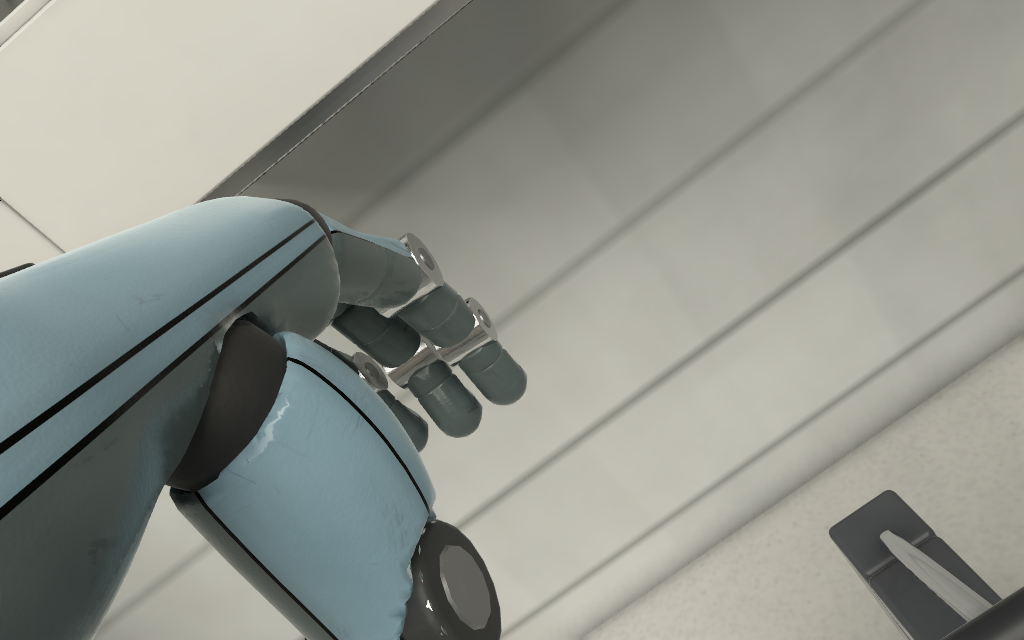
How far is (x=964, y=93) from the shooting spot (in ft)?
2.177

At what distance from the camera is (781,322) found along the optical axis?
730mm

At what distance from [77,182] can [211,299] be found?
188 mm

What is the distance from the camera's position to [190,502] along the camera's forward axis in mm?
103

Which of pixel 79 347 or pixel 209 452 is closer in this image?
pixel 79 347

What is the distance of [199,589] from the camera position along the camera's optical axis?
28.93 inches

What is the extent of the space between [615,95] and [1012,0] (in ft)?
1.116

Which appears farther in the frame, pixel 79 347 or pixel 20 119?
pixel 20 119

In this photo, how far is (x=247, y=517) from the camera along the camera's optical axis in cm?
10.2

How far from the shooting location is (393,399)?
24.6 centimetres

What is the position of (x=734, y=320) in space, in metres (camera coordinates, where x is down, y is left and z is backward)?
(0.000, -0.205, -0.719)

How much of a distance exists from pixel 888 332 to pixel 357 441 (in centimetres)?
75.8

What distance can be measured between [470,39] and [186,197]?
1.172 ft

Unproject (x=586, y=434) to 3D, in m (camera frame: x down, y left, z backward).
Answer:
(0.109, -0.071, -0.743)

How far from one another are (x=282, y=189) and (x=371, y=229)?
73 millimetres

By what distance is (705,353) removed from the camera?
0.729 m

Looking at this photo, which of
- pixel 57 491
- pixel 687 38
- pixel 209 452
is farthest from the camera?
pixel 687 38

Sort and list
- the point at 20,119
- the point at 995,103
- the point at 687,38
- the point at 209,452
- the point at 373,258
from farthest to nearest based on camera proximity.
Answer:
the point at 995,103 → the point at 687,38 → the point at 20,119 → the point at 373,258 → the point at 209,452

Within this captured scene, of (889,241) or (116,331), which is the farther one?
(889,241)

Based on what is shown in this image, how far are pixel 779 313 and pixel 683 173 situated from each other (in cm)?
17.6

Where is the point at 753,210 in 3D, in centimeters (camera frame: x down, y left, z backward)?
(-9.5, -20.9, -67.4)

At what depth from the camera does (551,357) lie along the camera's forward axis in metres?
0.699

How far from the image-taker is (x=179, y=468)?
3.96 inches
